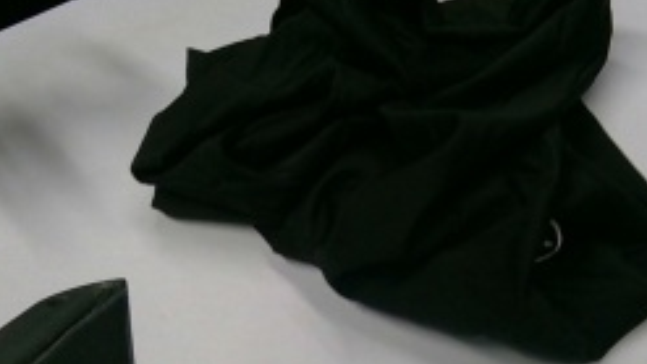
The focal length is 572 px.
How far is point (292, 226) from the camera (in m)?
0.24
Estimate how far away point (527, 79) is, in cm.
26.2
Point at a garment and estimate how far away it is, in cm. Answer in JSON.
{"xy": [441, 147], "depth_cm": 20.6}
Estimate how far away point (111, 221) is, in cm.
29.3
